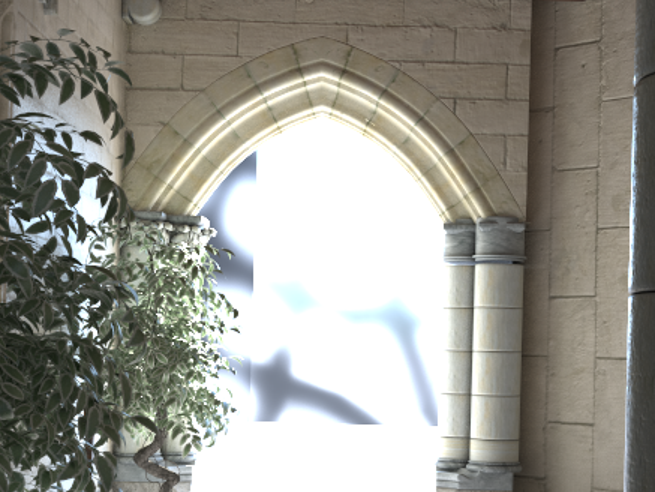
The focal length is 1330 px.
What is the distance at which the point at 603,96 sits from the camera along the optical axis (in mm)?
6940

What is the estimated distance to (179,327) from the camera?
6.02m

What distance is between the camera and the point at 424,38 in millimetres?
7092

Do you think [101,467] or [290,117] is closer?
[101,467]

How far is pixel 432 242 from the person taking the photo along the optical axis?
886cm

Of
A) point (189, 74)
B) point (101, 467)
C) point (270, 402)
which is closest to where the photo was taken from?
point (101, 467)

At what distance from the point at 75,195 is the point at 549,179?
490cm

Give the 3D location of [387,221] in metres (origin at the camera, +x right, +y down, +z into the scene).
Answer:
(0.40, -0.16, 8.90)

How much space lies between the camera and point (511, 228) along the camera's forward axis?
22.8ft

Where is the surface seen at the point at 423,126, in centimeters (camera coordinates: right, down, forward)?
(51, -63, 705)

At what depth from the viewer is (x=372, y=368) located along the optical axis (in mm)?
8809

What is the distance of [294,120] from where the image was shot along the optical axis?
23.9ft

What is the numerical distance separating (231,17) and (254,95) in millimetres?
430

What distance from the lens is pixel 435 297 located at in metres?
8.83

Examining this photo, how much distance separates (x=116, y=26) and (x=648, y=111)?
5758mm

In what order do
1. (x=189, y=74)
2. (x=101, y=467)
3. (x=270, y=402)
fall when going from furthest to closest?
(x=270, y=402) → (x=189, y=74) → (x=101, y=467)

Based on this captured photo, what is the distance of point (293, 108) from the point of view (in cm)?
726

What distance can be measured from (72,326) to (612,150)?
4378 millimetres

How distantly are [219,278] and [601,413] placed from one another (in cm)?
310

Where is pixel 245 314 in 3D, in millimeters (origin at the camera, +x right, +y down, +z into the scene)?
(-541, 456, 8886)

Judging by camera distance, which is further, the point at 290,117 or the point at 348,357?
the point at 348,357

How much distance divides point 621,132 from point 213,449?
7224 millimetres
